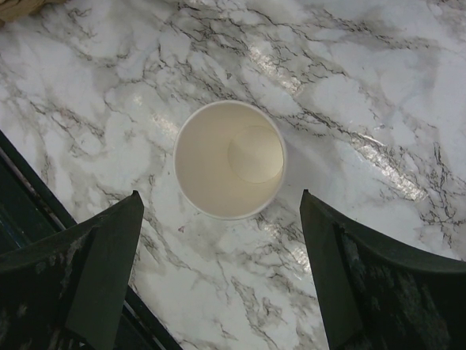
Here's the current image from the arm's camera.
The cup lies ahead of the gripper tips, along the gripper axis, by 147 mm.
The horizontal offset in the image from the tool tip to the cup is 4 mm to the right.
